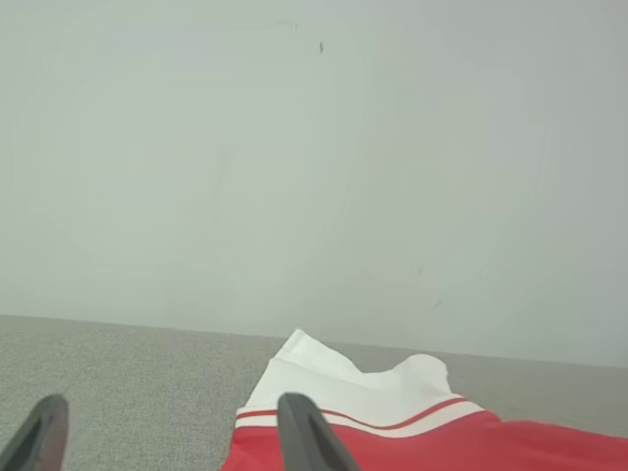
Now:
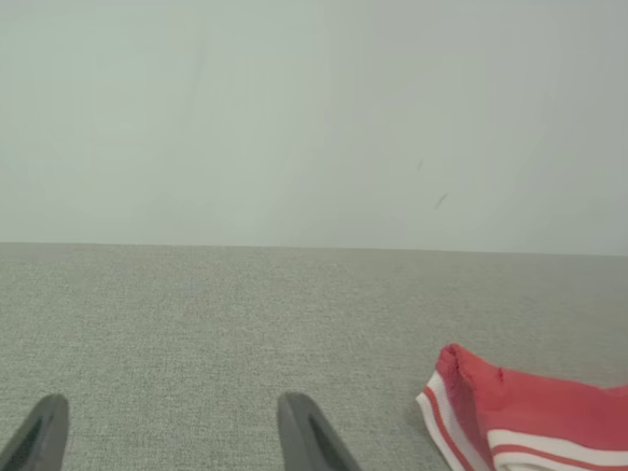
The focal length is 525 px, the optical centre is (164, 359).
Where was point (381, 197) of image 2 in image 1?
[383, 295]
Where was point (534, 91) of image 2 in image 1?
[527, 209]
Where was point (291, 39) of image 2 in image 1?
[305, 152]
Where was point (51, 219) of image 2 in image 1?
[74, 293]
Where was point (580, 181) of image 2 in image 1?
[569, 291]
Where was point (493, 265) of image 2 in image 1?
[483, 372]
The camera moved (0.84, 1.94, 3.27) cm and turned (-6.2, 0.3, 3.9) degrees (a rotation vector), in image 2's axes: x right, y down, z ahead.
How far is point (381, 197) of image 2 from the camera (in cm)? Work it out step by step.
In image 1: (383, 295)
Lens distortion: small
Corrected for the turn = (383, 295) rotated by (6.2, -0.3, -3.9) degrees = (377, 222)
Parallax in y = 222 - 197 = 25 px
Pixels from centre = 222 - 359 = -137 px
Depth = (focal length * move down - pixels from centre * move ahead) / parallax = (525 * 1.94 - (-137) * 3.27) / 25 = (1018.5 - (-447.99)) / 25 = 1466.49 / 25 = 58.7 cm
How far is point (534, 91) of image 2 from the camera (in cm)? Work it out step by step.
In image 1: (527, 209)
Lens distortion: too large to triangulate
Depth: about 52.5 cm
